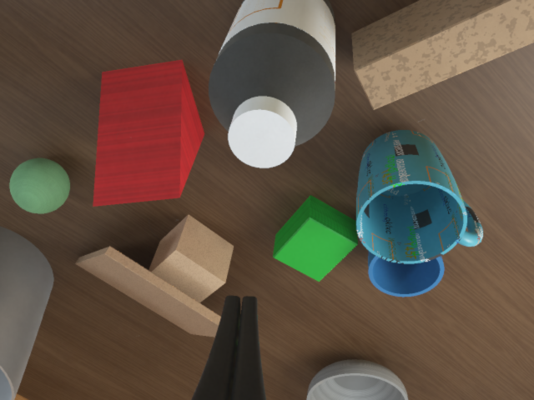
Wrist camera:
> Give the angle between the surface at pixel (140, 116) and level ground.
54°
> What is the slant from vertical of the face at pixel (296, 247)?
90°
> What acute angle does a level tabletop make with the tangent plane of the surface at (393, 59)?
1°
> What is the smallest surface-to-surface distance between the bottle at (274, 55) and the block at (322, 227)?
11 centimetres
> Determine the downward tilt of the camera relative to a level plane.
52°
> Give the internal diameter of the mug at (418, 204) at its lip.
7 centimetres
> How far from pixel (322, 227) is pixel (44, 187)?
22 centimetres
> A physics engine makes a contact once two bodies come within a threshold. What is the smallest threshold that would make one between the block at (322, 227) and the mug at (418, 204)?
3 centimetres
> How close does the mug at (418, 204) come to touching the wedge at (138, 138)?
12 centimetres
